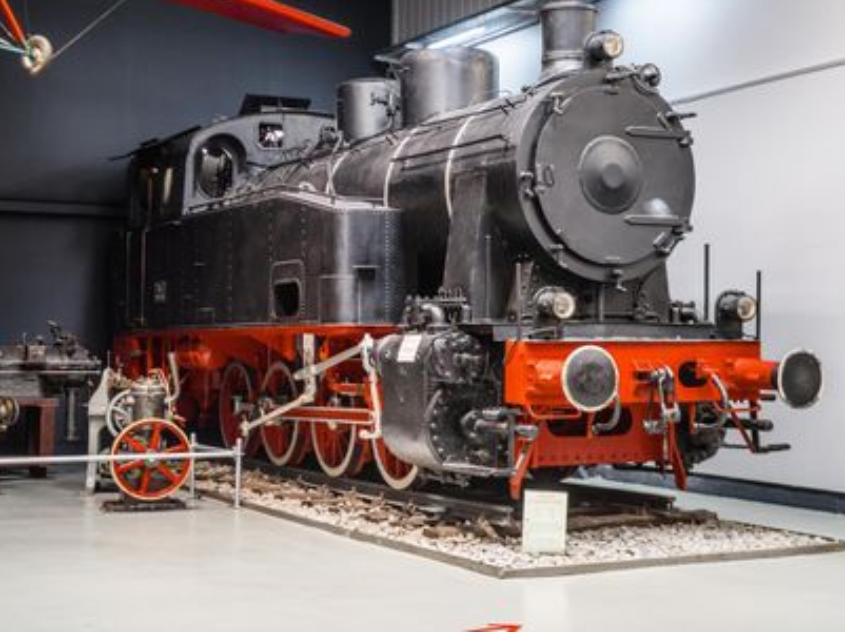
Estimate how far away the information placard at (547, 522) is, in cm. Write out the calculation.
Edges: (544, 490), (544, 554)
Actual size ≈ 33.5 cm
Size in the image = 554 − 490 = 64 px
Focal length ≈ 1280 px
Distance from the camera = focal length × actual size / size in the image = 1280 × 33.5 / 64 = 670.0 cm
